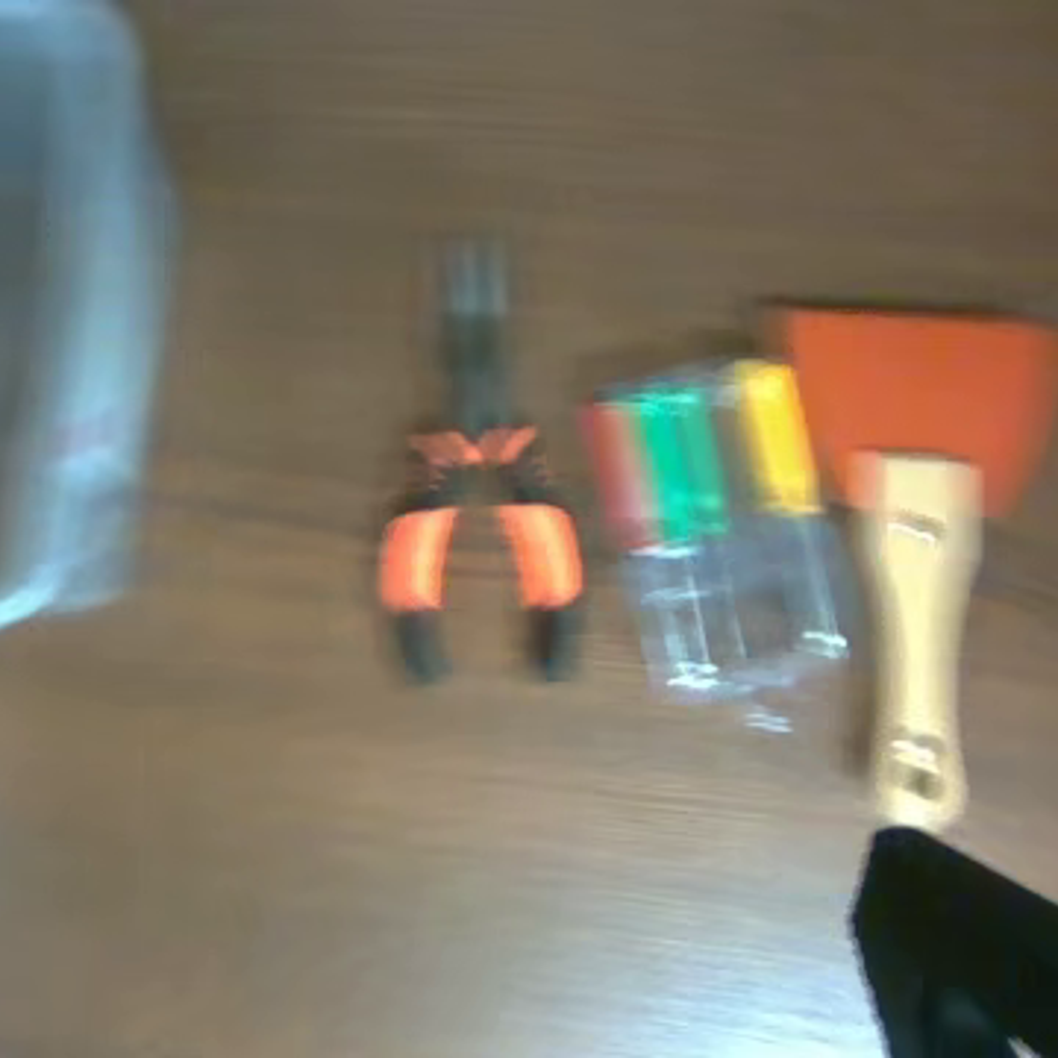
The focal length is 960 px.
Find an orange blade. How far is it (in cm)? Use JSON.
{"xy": [924, 383], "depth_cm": 34.7}
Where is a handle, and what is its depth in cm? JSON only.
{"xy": [924, 489], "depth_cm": 33.8}
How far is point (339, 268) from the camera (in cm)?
37.2
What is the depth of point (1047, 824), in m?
0.33
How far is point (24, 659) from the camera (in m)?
0.35
